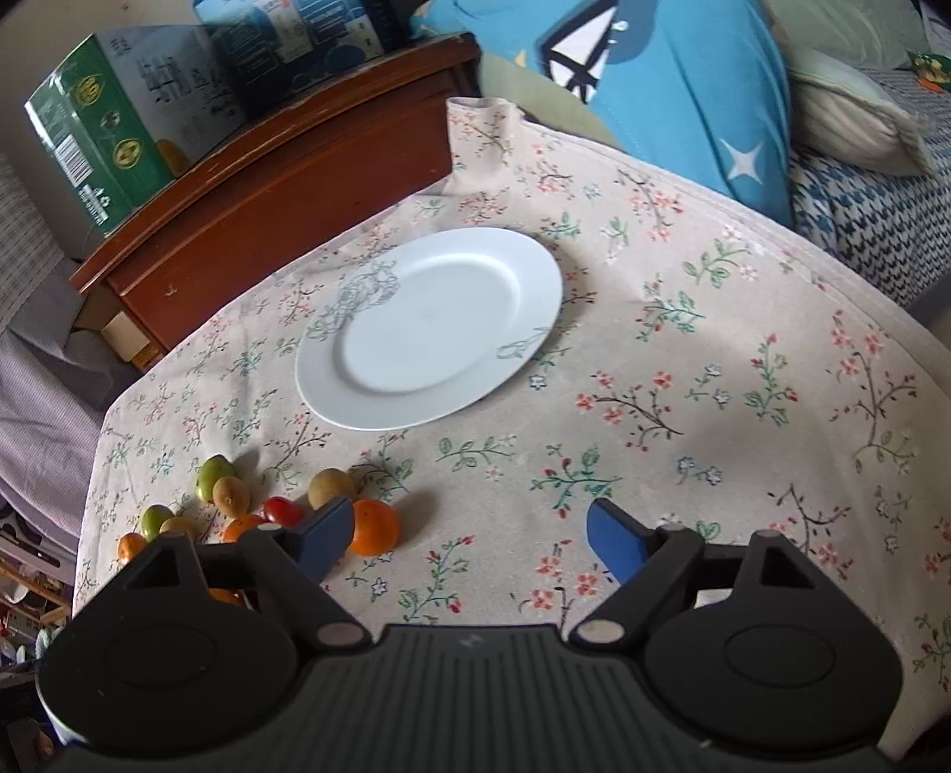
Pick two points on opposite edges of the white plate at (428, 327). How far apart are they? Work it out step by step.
Physical size ≈ 20.3 cm
Edges: (304, 400), (552, 256)
Size in the image = √((552 - 304)² + (400 - 256)²) = 287 px
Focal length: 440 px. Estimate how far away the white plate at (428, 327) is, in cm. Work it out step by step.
Distance = focal length × physical size / size in the image = 440 × 20.3 / 287 = 31.1 cm
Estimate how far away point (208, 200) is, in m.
0.356
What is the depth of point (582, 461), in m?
0.219
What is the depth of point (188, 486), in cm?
31.0
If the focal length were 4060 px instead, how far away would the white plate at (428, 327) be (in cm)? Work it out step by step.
Distance = focal length × physical size / size in the image = 4060 × 20.3 / 287 = 287.2 cm
